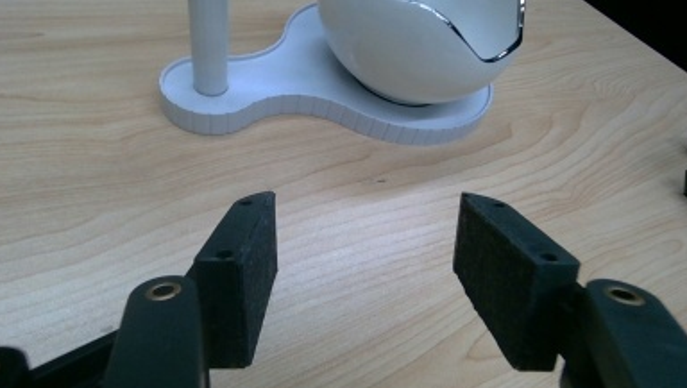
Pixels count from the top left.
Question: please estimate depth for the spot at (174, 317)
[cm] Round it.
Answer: Around 6 cm.

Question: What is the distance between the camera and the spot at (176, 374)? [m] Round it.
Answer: Somewhere near 0.05 m.

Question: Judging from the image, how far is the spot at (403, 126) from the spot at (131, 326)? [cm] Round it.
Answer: It comes to 30 cm.

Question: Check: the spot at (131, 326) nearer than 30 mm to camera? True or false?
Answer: False.

